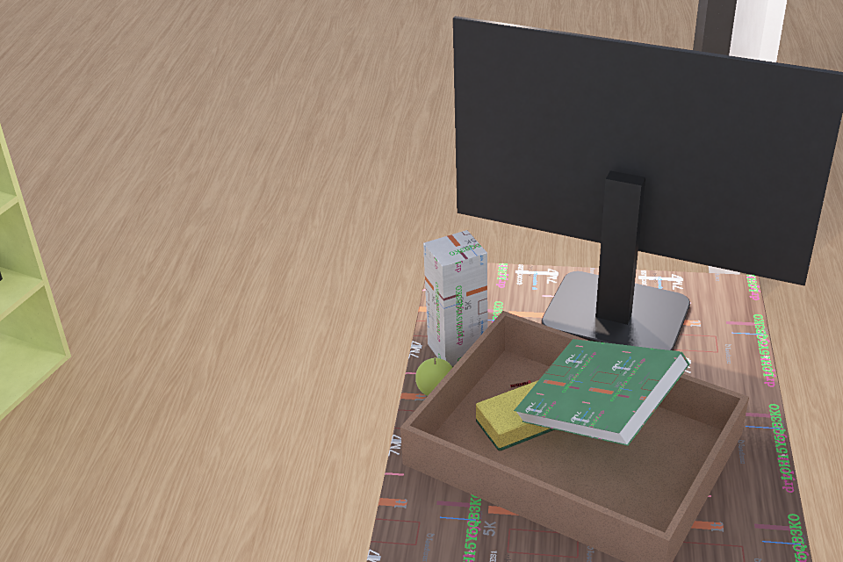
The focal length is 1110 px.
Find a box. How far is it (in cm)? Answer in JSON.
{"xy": [455, 294], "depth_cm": 168.1}
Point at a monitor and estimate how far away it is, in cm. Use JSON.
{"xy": [642, 162], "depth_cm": 166.1}
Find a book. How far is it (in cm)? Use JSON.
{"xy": [602, 390], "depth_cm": 150.6}
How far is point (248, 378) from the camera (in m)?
3.064
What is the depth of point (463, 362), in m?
1.662
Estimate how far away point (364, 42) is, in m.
4.744
